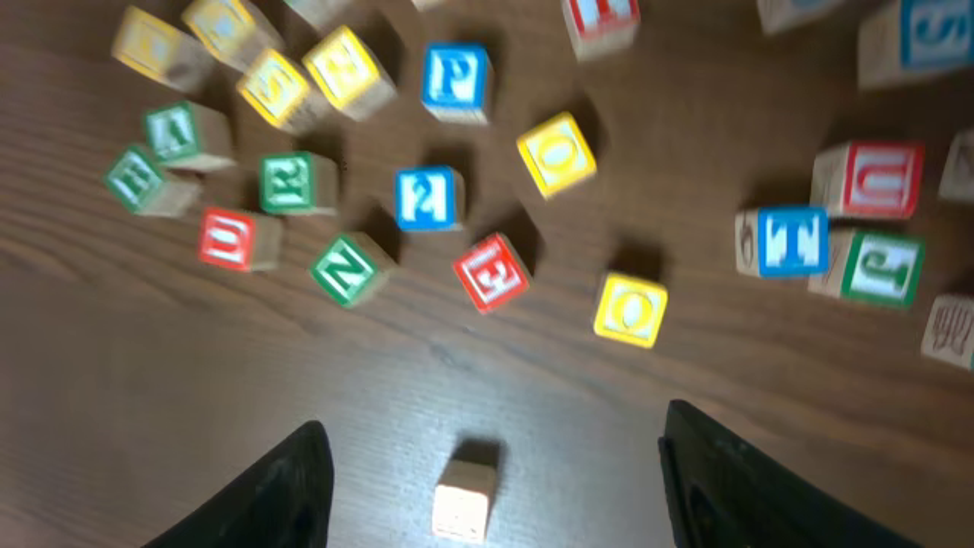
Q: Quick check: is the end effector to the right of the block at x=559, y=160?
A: no
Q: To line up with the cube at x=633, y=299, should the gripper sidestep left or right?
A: right
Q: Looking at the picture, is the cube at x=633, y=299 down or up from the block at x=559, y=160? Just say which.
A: down
